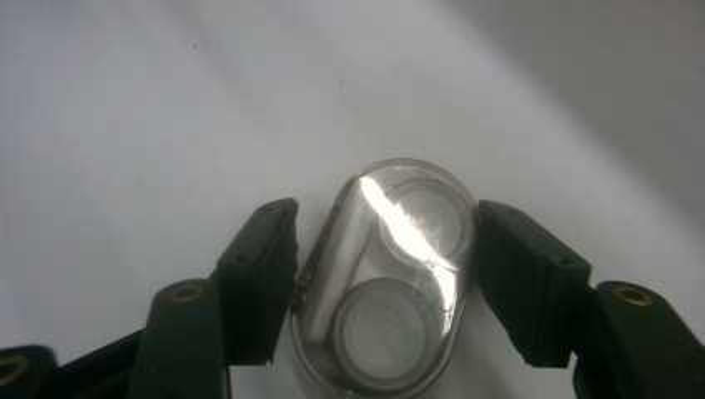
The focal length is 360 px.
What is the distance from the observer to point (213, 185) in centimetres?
11.5

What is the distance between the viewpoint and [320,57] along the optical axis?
0.134m

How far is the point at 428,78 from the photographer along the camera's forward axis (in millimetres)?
132

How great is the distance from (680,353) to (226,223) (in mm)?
105

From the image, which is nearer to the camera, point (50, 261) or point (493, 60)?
point (50, 261)

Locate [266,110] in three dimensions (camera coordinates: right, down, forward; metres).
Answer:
(-0.029, -0.031, 0.125)

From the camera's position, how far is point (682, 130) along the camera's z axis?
0.126m

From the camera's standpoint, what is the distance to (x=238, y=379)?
0.095m

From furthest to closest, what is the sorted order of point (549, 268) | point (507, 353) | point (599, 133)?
1. point (599, 133)
2. point (507, 353)
3. point (549, 268)

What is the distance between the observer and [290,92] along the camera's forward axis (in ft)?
0.420

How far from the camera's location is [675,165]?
0.399 ft

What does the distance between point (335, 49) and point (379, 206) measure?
0.240 feet

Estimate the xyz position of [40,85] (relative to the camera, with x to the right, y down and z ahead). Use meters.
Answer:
(-0.111, -0.041, 0.128)

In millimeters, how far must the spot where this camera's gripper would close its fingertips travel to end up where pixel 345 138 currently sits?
33

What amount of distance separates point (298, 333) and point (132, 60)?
0.382 ft

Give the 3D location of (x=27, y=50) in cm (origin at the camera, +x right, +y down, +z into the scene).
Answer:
(-12.0, -5.6, 13.3)

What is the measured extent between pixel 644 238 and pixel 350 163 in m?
0.096

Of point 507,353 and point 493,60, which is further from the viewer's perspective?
point 493,60

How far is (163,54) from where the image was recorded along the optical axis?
0.437 ft

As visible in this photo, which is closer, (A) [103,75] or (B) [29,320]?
(B) [29,320]

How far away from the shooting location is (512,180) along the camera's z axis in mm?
118

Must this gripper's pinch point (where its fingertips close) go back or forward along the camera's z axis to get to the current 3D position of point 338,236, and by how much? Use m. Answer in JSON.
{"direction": "back", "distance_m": 0.018}

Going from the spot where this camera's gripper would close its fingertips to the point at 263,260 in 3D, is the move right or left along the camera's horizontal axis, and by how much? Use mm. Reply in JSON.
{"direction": "left", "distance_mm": 25}

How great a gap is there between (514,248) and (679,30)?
140 mm

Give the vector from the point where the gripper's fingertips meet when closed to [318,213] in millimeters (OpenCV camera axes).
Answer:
(-19, -4, 0)

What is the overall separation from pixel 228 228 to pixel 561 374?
99mm

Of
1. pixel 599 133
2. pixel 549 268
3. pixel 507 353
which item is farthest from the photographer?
pixel 599 133
